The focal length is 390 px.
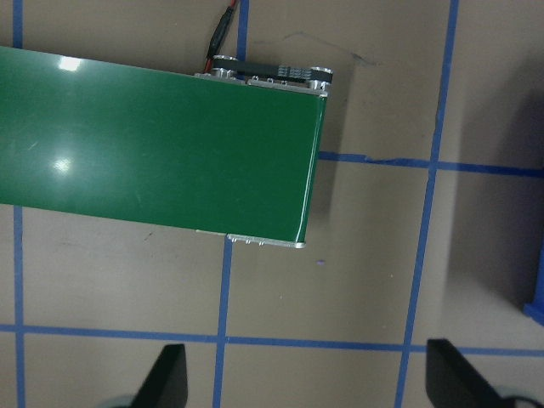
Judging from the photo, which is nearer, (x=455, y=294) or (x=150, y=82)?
(x=150, y=82)

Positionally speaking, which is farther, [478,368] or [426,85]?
[478,368]

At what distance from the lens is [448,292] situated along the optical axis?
49.2cm

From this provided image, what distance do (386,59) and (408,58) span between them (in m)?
0.026

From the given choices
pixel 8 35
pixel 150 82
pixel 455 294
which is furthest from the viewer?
pixel 455 294

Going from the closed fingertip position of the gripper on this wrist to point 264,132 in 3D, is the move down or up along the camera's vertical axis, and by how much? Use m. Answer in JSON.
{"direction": "up", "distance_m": 0.127}

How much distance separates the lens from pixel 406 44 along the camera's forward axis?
1.449 ft

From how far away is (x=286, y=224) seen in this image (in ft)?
1.298

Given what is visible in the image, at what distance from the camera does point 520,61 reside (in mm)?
452

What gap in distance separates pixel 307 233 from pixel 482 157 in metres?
0.227

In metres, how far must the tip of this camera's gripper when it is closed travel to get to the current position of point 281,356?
0.359

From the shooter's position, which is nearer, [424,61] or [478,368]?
[424,61]

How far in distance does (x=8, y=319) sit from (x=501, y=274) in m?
0.605

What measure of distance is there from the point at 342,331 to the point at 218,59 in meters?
0.350

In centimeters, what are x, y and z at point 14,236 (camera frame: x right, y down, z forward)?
(-30.2, 4.1, 45.1)

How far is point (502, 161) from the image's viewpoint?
0.469 metres

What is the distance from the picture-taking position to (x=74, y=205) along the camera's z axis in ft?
1.253

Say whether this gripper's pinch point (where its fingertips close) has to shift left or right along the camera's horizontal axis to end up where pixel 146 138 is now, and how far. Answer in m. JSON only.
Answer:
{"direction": "left", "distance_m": 0.136}

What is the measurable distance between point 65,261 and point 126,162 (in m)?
0.167

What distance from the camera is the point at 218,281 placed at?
1.551 feet

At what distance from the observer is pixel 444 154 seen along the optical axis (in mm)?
464

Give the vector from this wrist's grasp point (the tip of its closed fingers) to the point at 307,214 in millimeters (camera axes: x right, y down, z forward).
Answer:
(20, -47, 239)

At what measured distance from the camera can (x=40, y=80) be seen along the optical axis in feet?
1.194

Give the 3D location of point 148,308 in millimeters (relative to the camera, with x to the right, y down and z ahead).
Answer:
(-155, 129, 473)

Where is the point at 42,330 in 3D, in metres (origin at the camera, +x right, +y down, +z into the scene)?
(-0.282, 0.155, 0.470)

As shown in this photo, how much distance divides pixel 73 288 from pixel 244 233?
231 mm

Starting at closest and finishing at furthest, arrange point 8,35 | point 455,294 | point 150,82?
point 150,82 < point 8,35 < point 455,294
